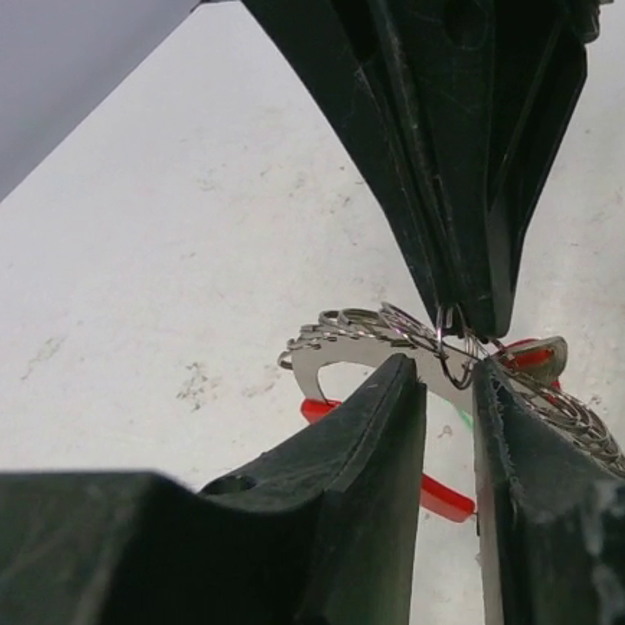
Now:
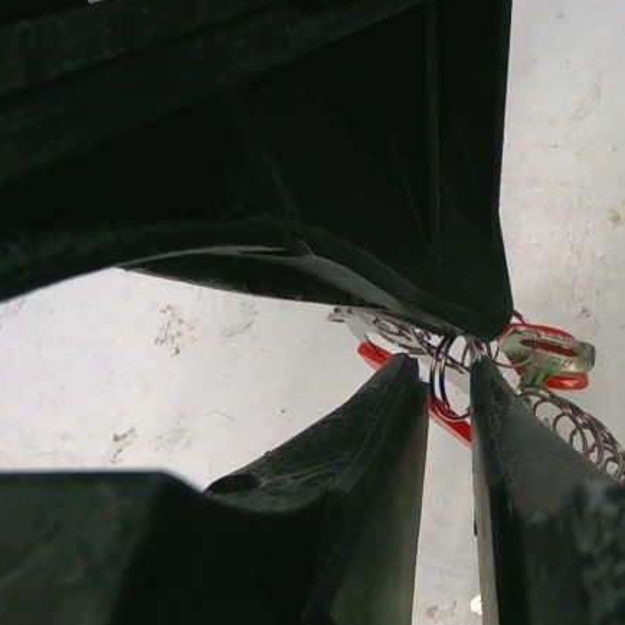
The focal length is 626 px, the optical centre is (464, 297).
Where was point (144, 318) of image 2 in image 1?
[170, 373]
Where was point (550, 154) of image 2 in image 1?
[571, 252]
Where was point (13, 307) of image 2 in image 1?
[46, 352]
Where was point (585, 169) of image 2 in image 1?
[603, 267]
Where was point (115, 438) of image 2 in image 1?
hidden
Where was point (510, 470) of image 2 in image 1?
on the gripper
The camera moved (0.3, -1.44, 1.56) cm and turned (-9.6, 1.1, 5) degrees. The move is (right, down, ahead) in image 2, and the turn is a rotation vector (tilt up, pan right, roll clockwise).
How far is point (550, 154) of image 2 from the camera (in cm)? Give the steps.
In image 1: (571, 252)
Lens distortion: small
Without the rotation = (571, 252) rotated by (9.6, -1.1, -5) degrees = (552, 136)
Parallax in y = 136 − 154 = -18 px
Pixels from centre = 136 − 297 = -161 px
Depth = (focal length × move down − pixels from centre × move ahead) ÷ parallax = (626 × (-1.44) − (-161) × 1.56) ÷ (-18) = (-901.44 − (-251.16)) ÷ (-18) = -650.28 ÷ (-18) = 36.1 cm
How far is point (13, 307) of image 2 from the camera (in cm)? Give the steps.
In image 1: (46, 352)
Lens distortion: too large to triangulate
Estimated depth ≈ 42.2 cm
